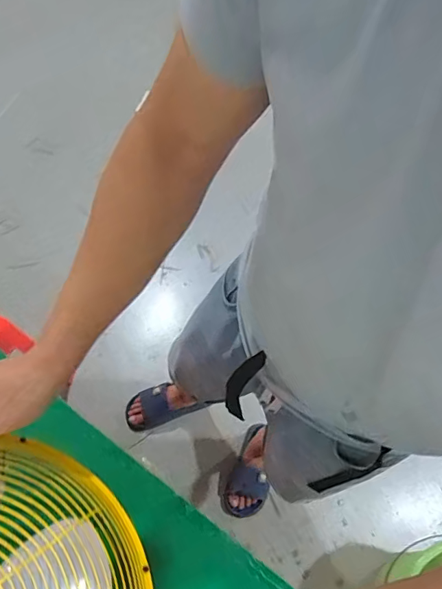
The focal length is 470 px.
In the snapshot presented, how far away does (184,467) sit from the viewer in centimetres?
134.9

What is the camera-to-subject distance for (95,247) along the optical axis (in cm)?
44.6

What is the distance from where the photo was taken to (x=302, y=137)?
12.58 inches

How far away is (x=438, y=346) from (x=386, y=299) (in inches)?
1.53

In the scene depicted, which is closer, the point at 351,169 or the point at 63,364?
the point at 351,169

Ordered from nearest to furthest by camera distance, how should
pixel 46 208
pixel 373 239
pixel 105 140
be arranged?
pixel 373 239, pixel 46 208, pixel 105 140

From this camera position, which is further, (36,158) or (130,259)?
(36,158)

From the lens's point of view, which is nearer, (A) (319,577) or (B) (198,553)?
(B) (198,553)

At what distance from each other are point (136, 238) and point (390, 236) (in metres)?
0.250

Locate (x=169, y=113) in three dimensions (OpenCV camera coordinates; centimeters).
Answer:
(-4.4, -13.7, 42.5)

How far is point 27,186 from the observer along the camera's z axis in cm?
174.1

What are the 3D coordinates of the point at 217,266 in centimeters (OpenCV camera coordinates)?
(-2.1, -7.0, 164.1)

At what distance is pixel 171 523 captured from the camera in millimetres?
660

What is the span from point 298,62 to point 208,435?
1224 mm

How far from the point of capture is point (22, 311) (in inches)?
61.84

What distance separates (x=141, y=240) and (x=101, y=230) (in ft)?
0.125

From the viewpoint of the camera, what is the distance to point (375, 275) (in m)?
0.294

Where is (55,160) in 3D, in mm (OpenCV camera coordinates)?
(-613, -457, 1832)

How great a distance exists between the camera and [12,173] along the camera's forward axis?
1728mm

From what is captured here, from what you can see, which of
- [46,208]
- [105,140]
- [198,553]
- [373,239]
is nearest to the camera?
[373,239]

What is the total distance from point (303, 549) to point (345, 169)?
4.184ft

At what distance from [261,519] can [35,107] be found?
1.650 m

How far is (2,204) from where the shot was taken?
1.723 meters
